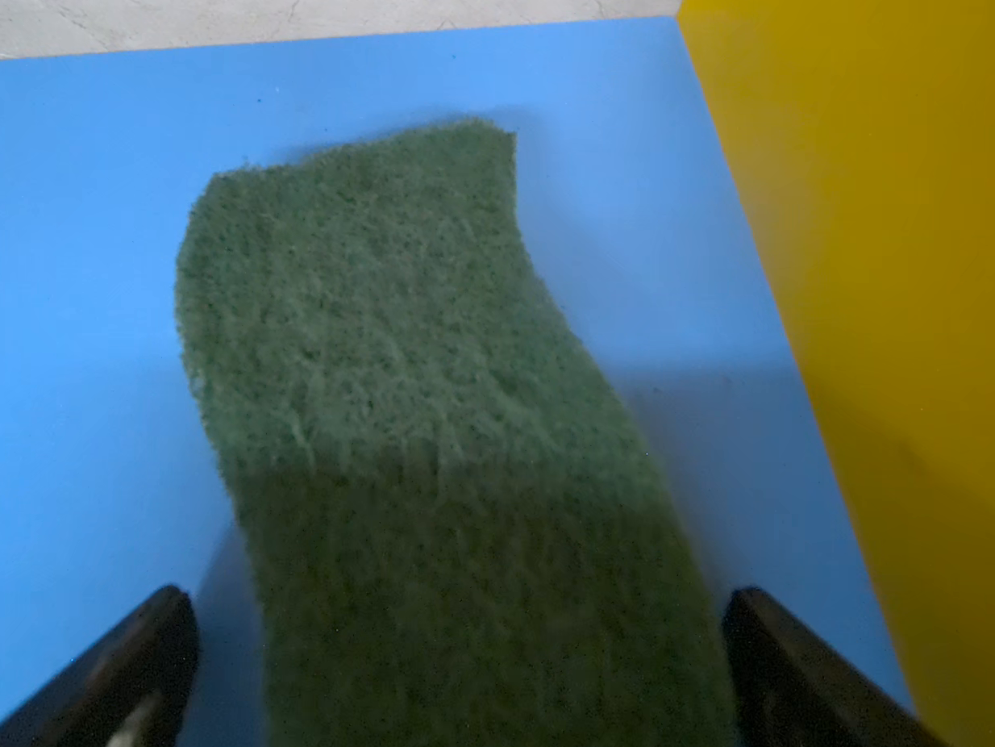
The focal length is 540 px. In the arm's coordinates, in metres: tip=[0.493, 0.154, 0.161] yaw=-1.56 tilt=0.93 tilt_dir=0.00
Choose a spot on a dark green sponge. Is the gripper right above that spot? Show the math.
Dark green sponge: pixel (492, 638)
Where the gripper would land: (454, 612)
Offset right in the image ≈ 0.005 m
Offset up in the image ≈ -0.003 m
Image right, in the arm's axes = (cos(yaw), sin(yaw)) = (cos(-1.56), sin(-1.56)) = (0.011, -1.000)
Image up, in the arm's axes = (-sin(yaw), cos(yaw)) = (1.000, 0.011)
Move = offset right * image right + offset up * image up = 0.005 * (0.011, -1.000) + (-0.003) * (1.000, 0.011) = (-0.003, -0.005) m
New position = tip + move = (0.493, 0.154) + (-0.003, -0.005) = (0.490, 0.149) m
Length of the move = sqrt((-0.003)^2 + (-0.005)^2) = 0.006 m
Lined up (within 0.02 m)? 0.006 < 0.02, so yes
